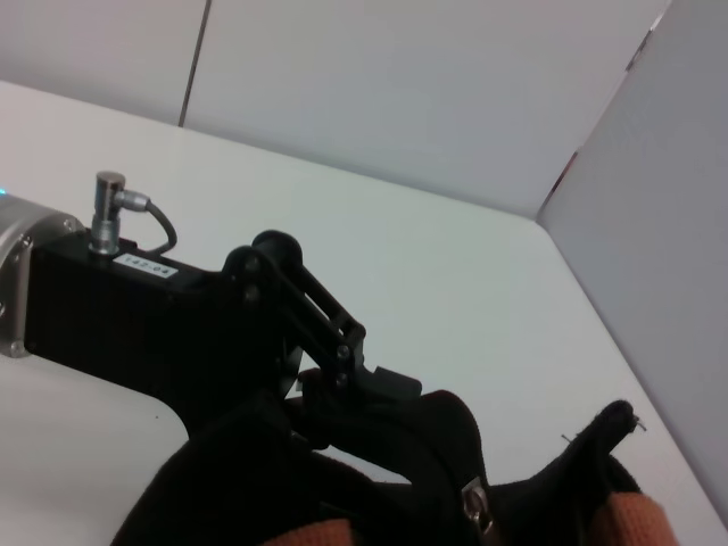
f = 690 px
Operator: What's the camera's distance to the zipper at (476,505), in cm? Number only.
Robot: 19.4
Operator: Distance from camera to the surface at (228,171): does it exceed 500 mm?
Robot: yes
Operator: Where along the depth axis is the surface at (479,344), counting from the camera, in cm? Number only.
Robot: 56.1
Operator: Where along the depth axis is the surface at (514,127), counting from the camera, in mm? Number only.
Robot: 716
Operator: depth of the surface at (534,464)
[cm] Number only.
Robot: 47.3
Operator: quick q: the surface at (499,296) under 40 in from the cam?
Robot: yes
